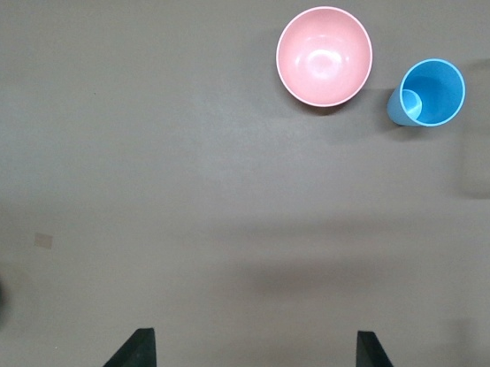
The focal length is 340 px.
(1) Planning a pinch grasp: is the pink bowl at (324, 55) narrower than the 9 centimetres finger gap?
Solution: nope
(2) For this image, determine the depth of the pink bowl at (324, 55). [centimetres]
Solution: 51.8 centimetres
